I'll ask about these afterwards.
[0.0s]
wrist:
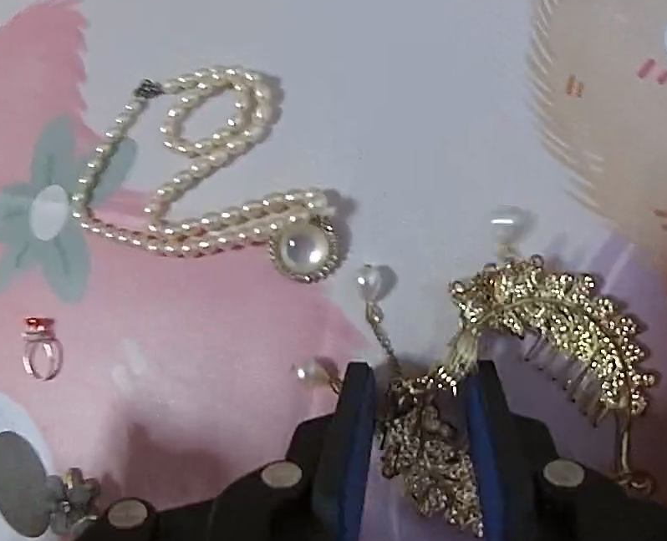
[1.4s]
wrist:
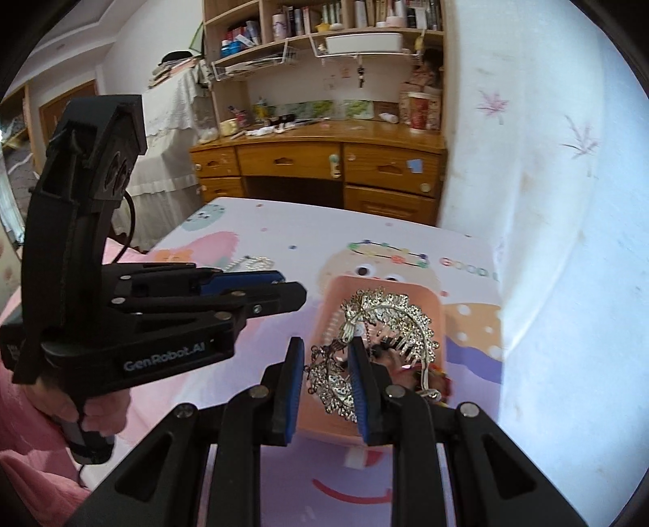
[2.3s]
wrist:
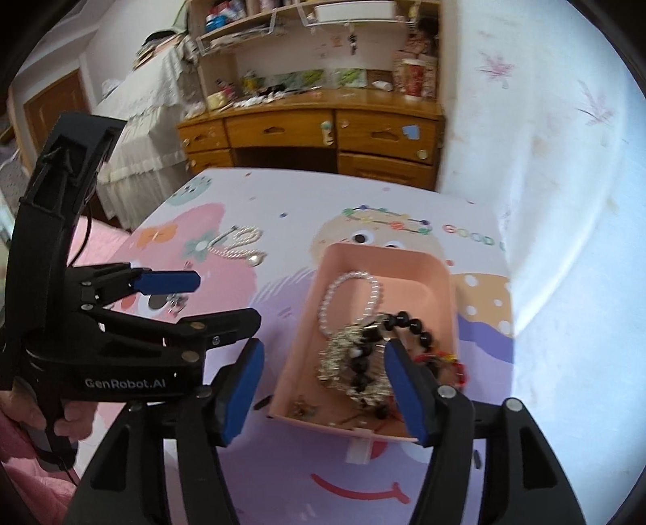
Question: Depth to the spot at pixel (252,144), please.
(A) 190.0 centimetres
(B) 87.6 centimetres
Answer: (B)

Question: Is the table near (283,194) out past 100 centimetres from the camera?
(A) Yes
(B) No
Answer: (B)

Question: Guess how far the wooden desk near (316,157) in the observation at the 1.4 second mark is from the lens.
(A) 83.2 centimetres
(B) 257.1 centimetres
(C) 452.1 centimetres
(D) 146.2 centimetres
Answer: (A)

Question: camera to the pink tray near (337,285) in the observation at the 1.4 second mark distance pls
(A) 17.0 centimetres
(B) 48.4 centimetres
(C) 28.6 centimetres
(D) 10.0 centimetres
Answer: (C)

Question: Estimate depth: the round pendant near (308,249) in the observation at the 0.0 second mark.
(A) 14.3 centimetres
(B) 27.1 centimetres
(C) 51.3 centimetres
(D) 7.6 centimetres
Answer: (A)

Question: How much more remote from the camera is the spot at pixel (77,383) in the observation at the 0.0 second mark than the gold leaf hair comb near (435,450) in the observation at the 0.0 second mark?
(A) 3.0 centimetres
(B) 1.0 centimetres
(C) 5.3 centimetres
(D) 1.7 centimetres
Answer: (A)

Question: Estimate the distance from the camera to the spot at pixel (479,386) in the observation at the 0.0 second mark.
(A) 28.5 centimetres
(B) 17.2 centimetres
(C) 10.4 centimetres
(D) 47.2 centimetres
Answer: (C)

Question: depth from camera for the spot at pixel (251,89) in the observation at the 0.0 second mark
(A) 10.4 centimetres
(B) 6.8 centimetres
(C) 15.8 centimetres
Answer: (C)

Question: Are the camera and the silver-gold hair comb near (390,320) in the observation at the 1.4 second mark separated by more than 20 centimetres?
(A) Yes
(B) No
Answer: (B)

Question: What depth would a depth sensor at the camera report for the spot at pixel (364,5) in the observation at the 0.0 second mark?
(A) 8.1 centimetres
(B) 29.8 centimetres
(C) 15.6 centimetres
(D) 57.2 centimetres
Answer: (C)

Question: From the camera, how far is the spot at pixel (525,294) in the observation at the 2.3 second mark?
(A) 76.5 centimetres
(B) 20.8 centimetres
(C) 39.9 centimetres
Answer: (B)

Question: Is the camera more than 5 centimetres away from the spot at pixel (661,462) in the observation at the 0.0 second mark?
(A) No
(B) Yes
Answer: (B)

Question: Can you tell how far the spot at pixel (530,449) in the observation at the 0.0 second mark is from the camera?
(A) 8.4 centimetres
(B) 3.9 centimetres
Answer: (A)

